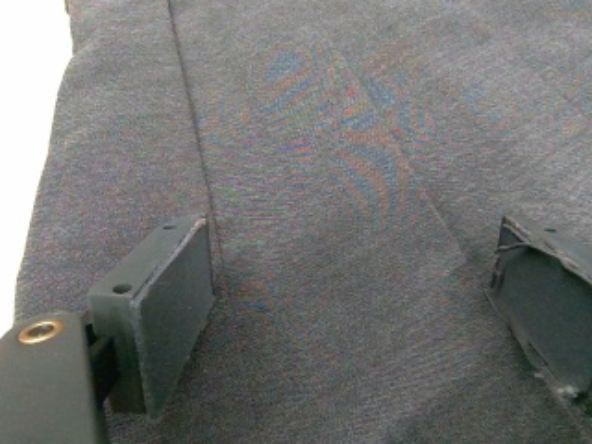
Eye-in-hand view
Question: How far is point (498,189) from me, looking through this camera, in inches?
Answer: 4.6

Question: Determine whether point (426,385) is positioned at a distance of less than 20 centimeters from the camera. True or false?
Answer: True

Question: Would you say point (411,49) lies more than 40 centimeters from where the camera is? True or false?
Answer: False

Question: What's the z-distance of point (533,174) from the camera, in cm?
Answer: 11.9

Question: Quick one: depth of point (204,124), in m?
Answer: 0.139

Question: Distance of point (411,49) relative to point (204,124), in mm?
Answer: 83

